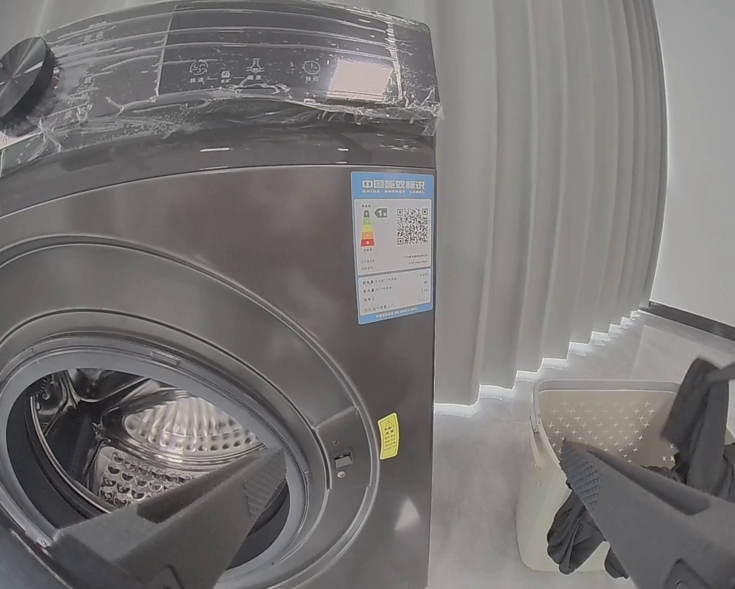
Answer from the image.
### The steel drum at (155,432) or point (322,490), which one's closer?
point (322,490)

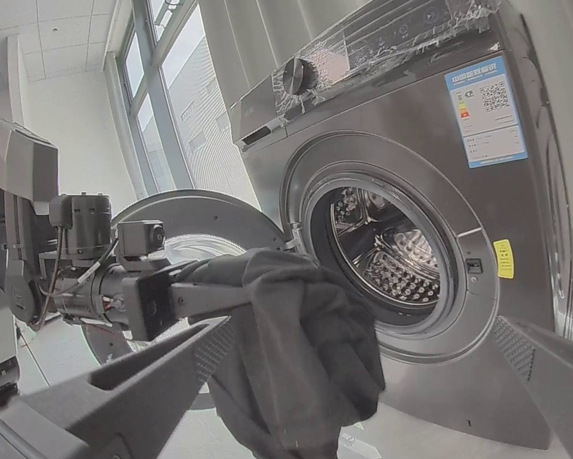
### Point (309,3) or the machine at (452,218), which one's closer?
machine at (452,218)

